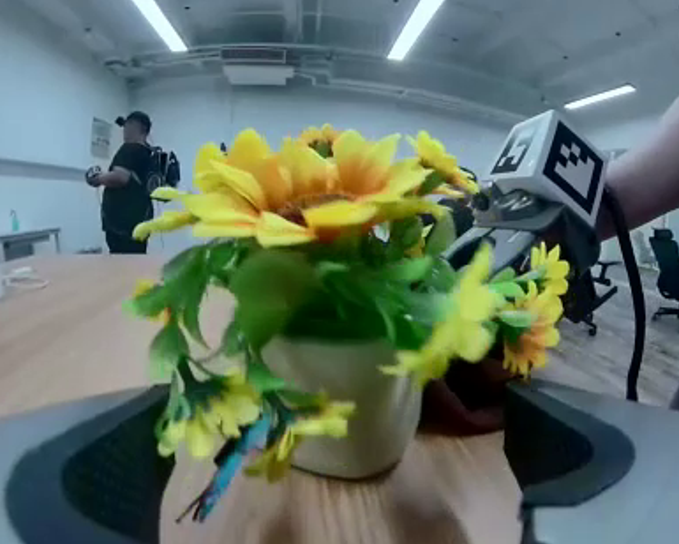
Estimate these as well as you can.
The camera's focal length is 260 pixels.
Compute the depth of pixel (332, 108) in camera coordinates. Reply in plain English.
Along the camera's viewing axis, pixel (332, 108) is 3.861 metres out.
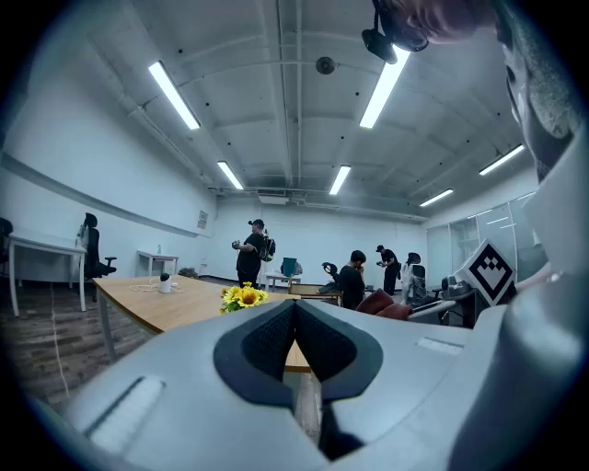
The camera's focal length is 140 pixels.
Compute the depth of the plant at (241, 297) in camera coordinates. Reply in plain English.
Along the camera's viewing axis, the plant at (241, 297) is 0.445 metres out.
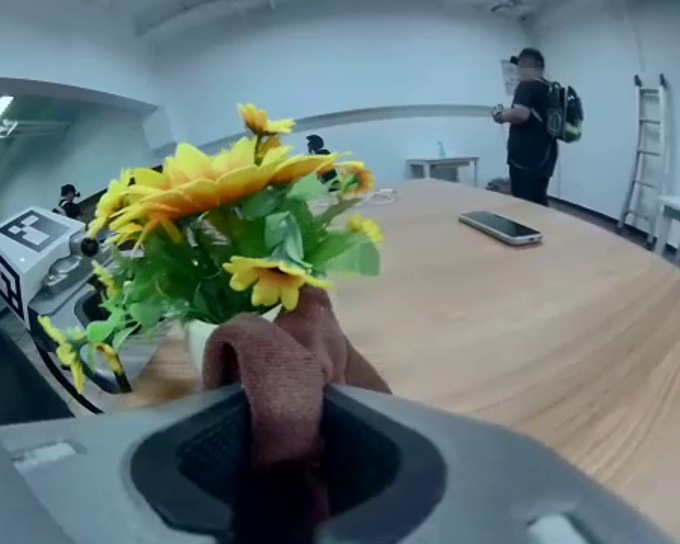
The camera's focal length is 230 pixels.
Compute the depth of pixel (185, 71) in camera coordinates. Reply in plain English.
Along the camera's viewing axis, pixel (185, 71) is 1.965 metres out.
